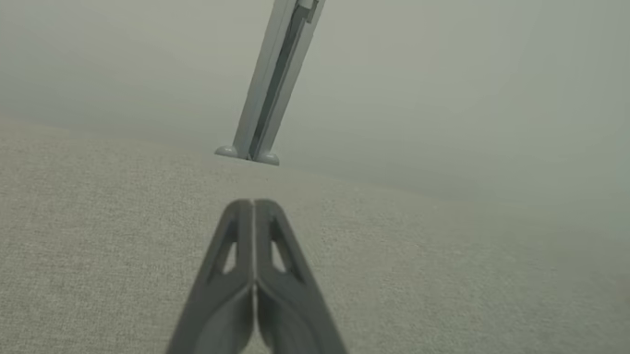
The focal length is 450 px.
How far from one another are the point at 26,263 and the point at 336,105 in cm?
59.9

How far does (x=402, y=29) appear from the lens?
73.1 cm

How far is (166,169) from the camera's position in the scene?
0.398m

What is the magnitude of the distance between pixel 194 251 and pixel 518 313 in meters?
0.266

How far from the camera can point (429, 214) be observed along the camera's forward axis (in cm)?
50.1

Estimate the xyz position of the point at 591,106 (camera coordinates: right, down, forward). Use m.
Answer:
(0.501, -0.128, 0.868)

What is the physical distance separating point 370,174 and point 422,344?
567 mm

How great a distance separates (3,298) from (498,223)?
0.499 m

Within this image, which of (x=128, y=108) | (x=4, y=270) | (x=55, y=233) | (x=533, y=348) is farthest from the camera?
(x=128, y=108)

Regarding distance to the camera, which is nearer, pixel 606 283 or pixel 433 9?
pixel 606 283

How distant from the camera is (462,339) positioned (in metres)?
0.328

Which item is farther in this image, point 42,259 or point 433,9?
point 433,9

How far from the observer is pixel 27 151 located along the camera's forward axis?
351 mm

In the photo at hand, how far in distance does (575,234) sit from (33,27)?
2.579 ft

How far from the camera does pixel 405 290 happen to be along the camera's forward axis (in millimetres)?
352

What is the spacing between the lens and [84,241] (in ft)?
0.917

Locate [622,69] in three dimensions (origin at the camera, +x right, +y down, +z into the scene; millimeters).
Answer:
(536, -188, 838)

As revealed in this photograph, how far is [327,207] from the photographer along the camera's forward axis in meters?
0.430

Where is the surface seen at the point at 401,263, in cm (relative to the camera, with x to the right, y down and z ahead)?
(7.2, 7.1, 38.4)

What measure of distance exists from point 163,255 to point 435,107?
631mm

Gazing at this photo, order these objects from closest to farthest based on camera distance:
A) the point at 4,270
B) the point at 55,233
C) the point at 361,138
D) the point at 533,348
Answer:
the point at 4,270 < the point at 55,233 < the point at 533,348 < the point at 361,138

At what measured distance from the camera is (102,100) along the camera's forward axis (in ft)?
2.218

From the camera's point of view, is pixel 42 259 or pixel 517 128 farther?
pixel 517 128
